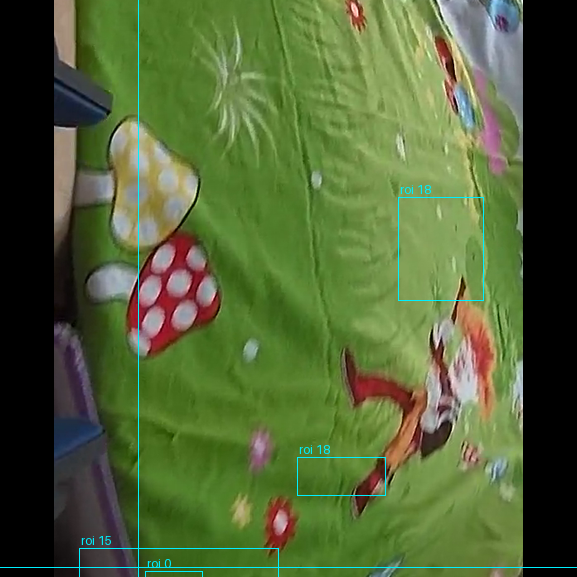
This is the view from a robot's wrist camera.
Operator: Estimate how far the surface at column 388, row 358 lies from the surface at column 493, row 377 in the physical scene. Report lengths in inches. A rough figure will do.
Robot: Roughly 8 inches in a straight line.
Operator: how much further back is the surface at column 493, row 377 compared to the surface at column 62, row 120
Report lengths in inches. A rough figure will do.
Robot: It's 16 inches farther away.
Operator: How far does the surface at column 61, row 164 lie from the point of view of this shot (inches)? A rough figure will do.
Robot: Its depth is about 8 inches.
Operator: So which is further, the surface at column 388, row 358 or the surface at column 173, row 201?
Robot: the surface at column 388, row 358
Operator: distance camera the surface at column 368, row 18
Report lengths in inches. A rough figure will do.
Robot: That's 16 inches.
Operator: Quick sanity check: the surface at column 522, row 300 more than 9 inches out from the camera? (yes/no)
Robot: Yes.
